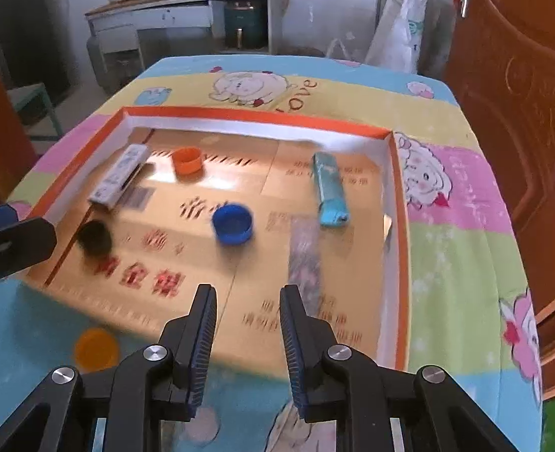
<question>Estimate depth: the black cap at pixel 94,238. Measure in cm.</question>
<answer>21.5 centimeters.</answer>
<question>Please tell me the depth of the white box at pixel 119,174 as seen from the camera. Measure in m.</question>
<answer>0.253 meters.</answer>
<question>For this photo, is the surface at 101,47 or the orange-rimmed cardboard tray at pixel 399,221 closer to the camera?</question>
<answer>The orange-rimmed cardboard tray at pixel 399,221.</answer>
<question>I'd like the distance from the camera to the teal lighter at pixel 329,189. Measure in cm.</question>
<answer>24.2 centimeters.</answer>
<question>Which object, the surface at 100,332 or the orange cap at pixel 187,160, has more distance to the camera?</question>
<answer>The orange cap at pixel 187,160.</answer>
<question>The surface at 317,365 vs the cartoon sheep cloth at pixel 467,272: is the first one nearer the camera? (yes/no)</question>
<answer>Yes.</answer>
